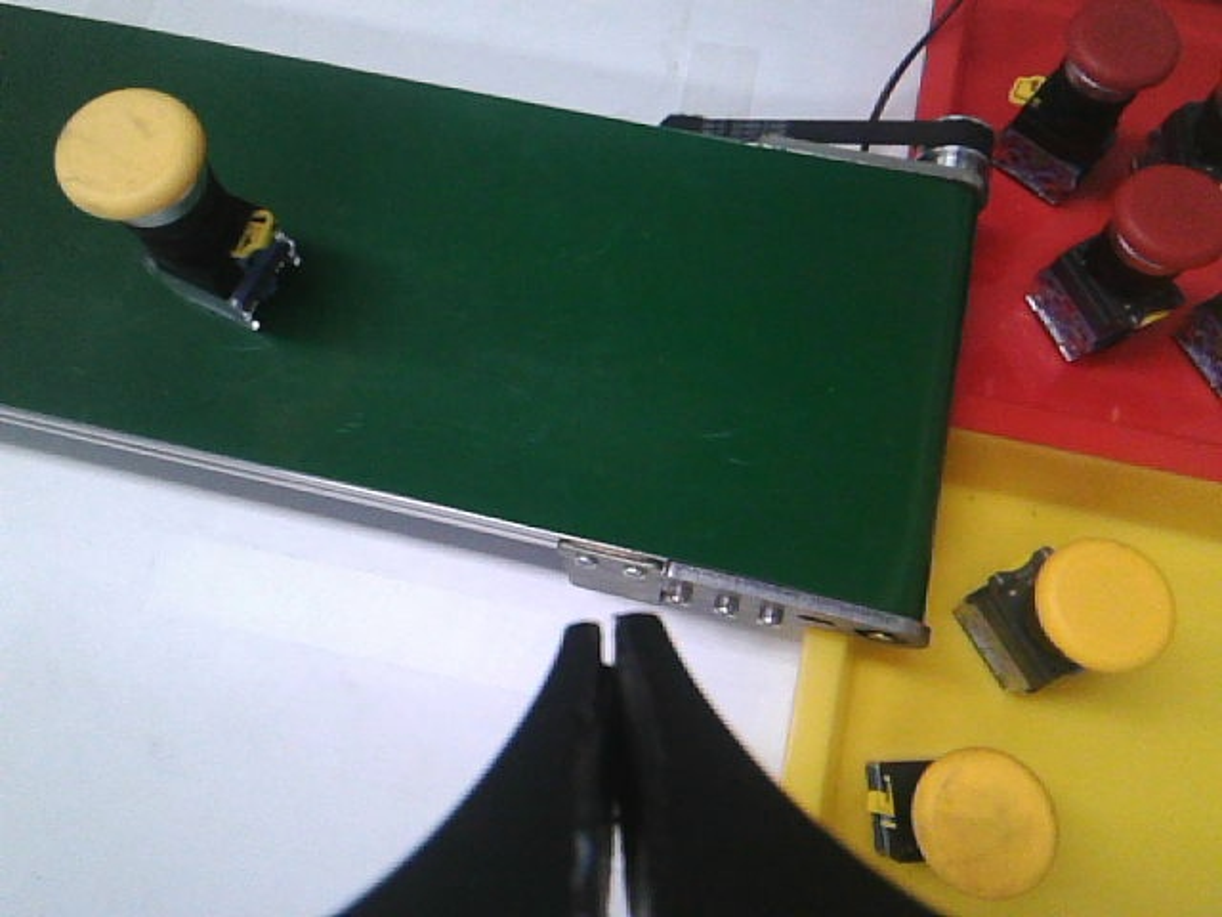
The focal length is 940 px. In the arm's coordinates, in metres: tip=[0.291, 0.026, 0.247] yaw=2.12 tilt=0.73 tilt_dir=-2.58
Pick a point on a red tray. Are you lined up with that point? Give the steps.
Red tray: at (1165, 383)
Spot straight below the gripper: (634, 759)
Gap right in the image ≈ 0.206 m
Gap up in the image ≈ 0.136 m
Image right, in the arm's axes = (cos(yaw), sin(yaw)) = (cos(2.12), sin(2.12)) = (-0.522, 0.853)
Image up, in the arm's axes = (-sin(yaw), cos(yaw)) = (-0.853, -0.522)
Move = gap right · image right + gap up · image up = 0.206 · (-0.522, 0.853) + 0.136 · (-0.853, -0.522) = (-0.224, 0.105) m
Goal = tip + move = (0.291, 0.026) + (-0.224, 0.105) = (0.067, 0.131) m
Length of the move = √((-0.224)² + 0.105²) = 0.247 m
Lined up (within 0.02 m)? 0.247 ≥ 0.02, so no
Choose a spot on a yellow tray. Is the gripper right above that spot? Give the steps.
Yellow tray: at (1146, 767)
Spot straight below the gripper: (634, 759)
Gap right in the image ≈ 0.174 m
Gap up in the image ≈ -0.002 m
Image right, in the arm's axes = (cos(yaw), sin(yaw)) = (cos(2.12), sin(2.12)) = (-0.522, 0.853)
Image up, in the arm's axes = (-sin(yaw), cos(yaw)) = (-0.853, -0.522)
Move = gap right · image right + gap up · image up = 0.174 · (-0.522, 0.853) + (-0.002) · (-0.853, -0.522) = (-0.089, 0.149) m
Goal = tip + move = (0.291, 0.026) + (-0.089, 0.149) = (0.202, 0.175) m
Length of the move = √((-0.089)² + 0.149²) = 0.174 m
Lined up (within 0.02 m)? 0.174 ≥ 0.02, so no
